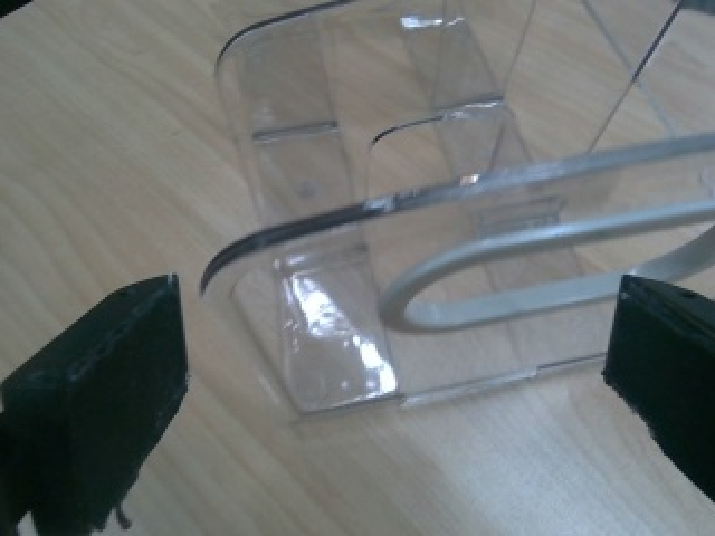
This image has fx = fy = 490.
<question>What's the camera's distance to point <684, 452>?
A. 0.118 m B. 0.074 m</question>
<answer>B</answer>
<question>Please tell me the depth of point <358, 353> as seen from the camera.
A. 0.144 m B. 0.214 m C. 0.097 m</question>
<answer>B</answer>
<question>How much further away from here is point <1, 161> than point <126, 436>?
A. 0.123 m B. 0.201 m</question>
<answer>B</answer>
<question>Tell which is farther away: point <7, 318> or point <508, 32>.
A. point <7, 318> B. point <508, 32></question>
<answer>B</answer>
<question>What's the depth of point <213, 204> in this frame?
A. 0.253 m B. 0.451 m</question>
<answer>A</answer>
<question>I want to know how far point <508, 32> is from point <684, 452>.
A. 0.144 m B. 0.070 m C. 0.296 m</question>
<answer>C</answer>
